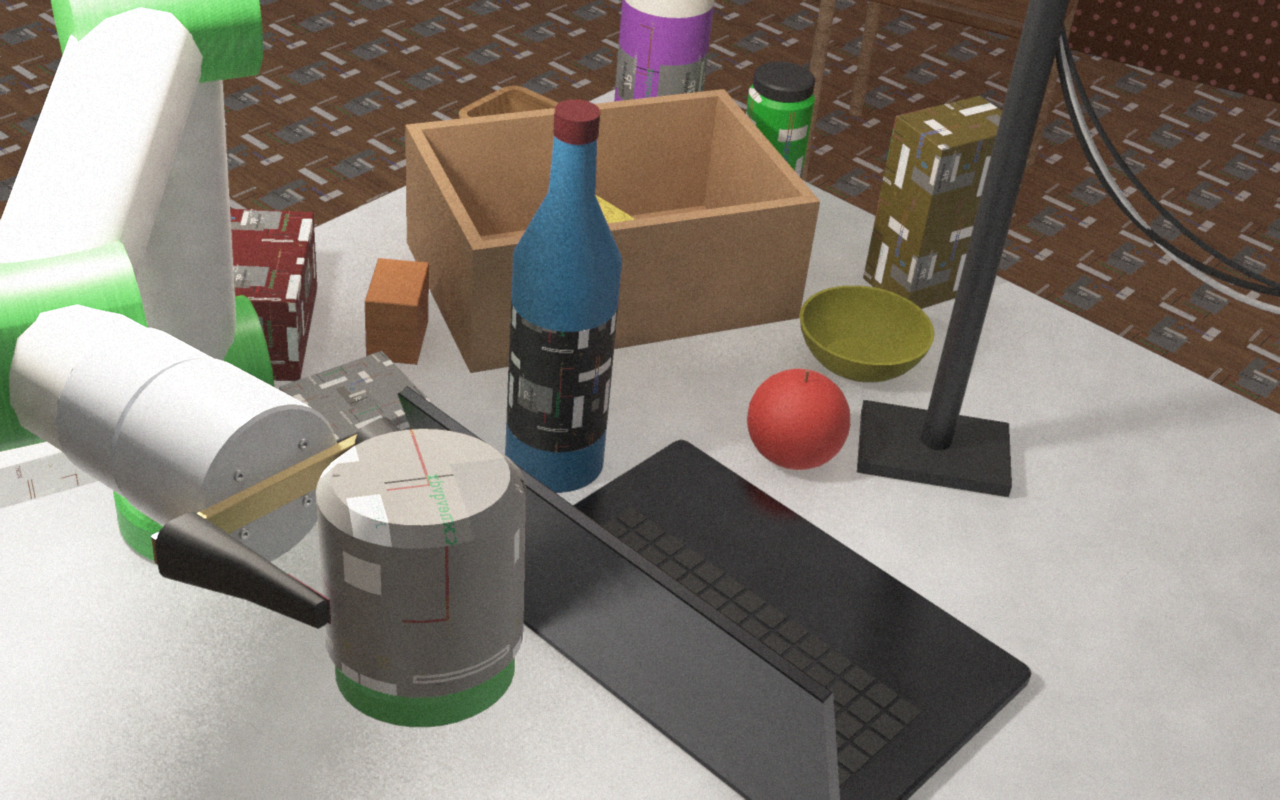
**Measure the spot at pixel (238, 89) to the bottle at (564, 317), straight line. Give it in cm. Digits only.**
240.8

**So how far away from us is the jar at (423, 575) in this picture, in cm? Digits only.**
58.2

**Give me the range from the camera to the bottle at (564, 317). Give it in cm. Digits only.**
110.4

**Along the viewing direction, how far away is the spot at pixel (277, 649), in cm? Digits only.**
106.1

